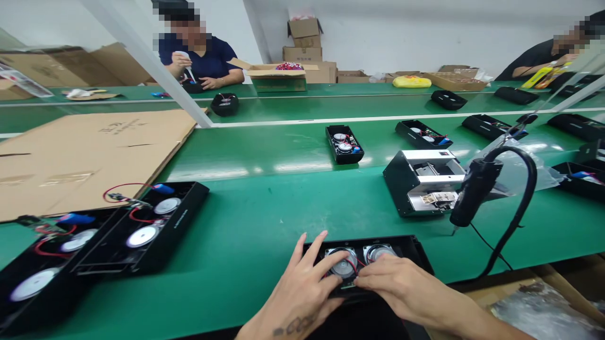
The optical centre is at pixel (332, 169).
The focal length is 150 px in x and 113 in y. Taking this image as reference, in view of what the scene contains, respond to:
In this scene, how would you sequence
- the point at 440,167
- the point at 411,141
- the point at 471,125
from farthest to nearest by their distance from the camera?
1. the point at 471,125
2. the point at 411,141
3. the point at 440,167

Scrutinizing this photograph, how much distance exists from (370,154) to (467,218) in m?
0.392

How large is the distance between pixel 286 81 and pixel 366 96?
0.555 metres

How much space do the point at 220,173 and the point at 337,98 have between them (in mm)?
977

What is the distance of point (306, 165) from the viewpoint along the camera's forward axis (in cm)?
52.2

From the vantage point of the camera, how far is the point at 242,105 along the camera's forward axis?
1.033 metres

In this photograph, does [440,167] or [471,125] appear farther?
[471,125]

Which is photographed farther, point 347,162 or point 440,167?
point 347,162

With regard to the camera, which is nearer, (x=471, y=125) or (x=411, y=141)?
(x=411, y=141)

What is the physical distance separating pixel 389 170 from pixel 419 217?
0.179 metres

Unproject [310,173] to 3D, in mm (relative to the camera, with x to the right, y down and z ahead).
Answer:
(-72, 16, 486)

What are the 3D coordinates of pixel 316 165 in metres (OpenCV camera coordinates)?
(-0.056, -0.021, 0.525)

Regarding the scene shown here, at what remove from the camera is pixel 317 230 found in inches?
14.09

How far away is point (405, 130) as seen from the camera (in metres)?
0.632

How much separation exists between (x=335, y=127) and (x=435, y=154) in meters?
0.374

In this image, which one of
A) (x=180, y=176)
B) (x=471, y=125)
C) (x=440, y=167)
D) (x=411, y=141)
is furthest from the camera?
(x=471, y=125)

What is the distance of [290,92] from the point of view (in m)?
1.016

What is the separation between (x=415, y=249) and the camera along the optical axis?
0.281 m

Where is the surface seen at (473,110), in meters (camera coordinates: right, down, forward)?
(1.206, -0.676, 1.267)

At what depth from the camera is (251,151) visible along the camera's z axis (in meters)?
0.567

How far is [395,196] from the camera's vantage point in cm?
40.6

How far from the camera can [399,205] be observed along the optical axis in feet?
1.278

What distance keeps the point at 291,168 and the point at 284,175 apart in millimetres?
47
